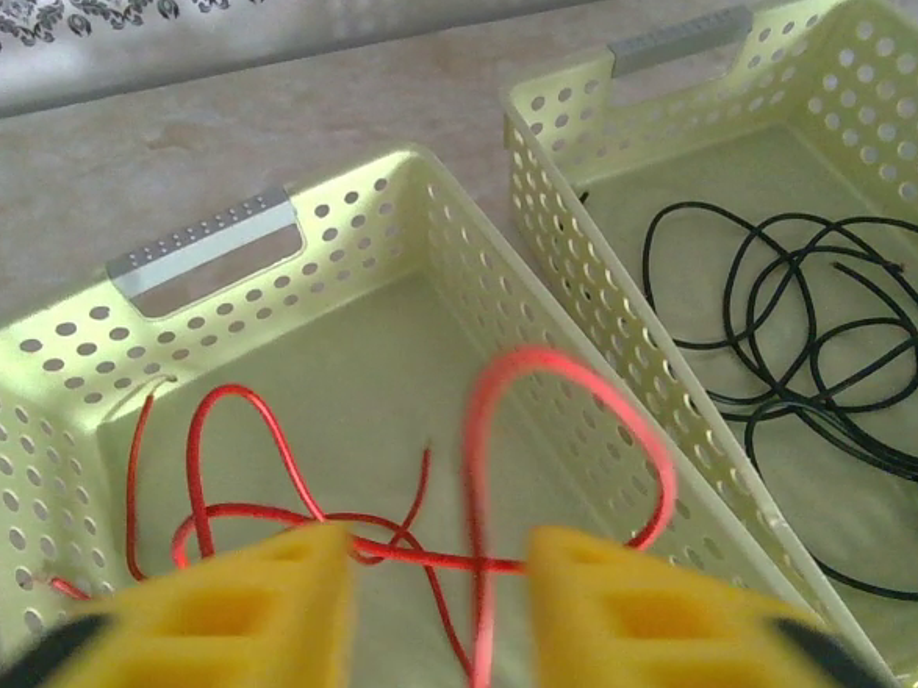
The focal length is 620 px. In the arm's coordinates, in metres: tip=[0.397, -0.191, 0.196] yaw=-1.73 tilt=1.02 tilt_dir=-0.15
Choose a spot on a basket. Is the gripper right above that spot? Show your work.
Basket: pixel (821, 118)
Where the gripper would land: (438, 657)
Error right in the picture ≈ 0.220 m
Error up in the picture ≈ 0.274 m
Picture right, in the arm's axes = (cos(yaw), sin(yaw)) = (cos(-1.73), sin(-1.73)) = (-0.159, -0.987)
Picture up, in the arm's axes = (-sin(yaw), cos(yaw)) = (0.987, -0.159)
Move = error right × picture right + error up × picture up = 0.220 × (-0.159, -0.987) + 0.274 × (0.987, -0.159) = (0.235, -0.261) m
Target = tip + move = (0.397, -0.191) + (0.235, -0.261) = (0.632, -0.452) m
Distance to move = √(0.235² + (-0.261)²) = 0.351 m
Lined up (within 0.02 m)? 0.351 ≥ 0.02, so no
